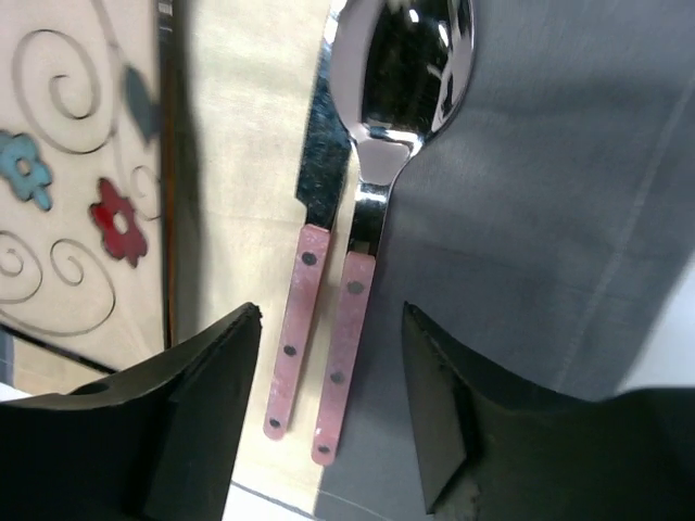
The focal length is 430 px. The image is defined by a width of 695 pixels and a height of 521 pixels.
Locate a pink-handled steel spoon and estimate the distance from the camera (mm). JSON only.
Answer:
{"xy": [369, 206], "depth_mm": 151}

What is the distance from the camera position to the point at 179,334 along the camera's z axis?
20.8 cm

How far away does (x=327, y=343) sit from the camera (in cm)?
18.3

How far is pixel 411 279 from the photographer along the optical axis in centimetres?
15.8

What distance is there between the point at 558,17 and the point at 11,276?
0.272m

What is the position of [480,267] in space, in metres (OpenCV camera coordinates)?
(0.046, 0.000, 0.148)

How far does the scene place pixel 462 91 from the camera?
0.127 m

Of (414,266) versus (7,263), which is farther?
(7,263)

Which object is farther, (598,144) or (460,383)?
(598,144)

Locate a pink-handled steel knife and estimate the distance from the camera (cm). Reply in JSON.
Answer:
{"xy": [310, 239], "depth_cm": 16.4}

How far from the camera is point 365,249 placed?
15.8 centimetres

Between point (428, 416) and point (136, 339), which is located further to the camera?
point (136, 339)

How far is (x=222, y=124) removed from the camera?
0.156m

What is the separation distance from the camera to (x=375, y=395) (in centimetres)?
18.5

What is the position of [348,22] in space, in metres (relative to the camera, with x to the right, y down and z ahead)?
(0.000, -0.075, 0.129)

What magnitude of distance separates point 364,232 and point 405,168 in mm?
28

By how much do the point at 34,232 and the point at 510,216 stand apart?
22.1 cm

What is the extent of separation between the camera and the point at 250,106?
150 millimetres

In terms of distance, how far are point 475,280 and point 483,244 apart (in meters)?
0.014
